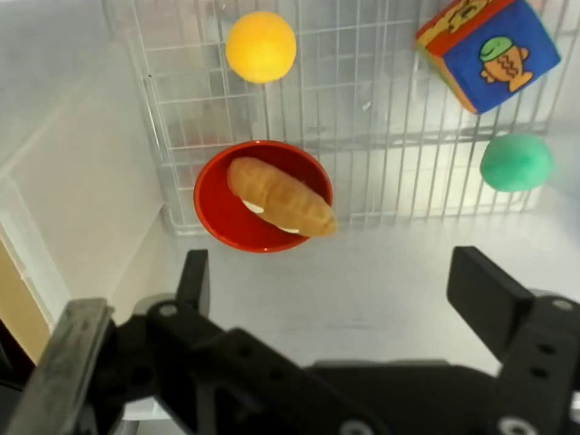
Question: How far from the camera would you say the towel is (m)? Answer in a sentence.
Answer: I can't see the towel here.

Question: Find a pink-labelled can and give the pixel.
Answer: I can't spot any pink-labelled can.

Question: Depth reading at the red bowl (m)? Tell me briefly.
Answer: Close to 0.551 metres.

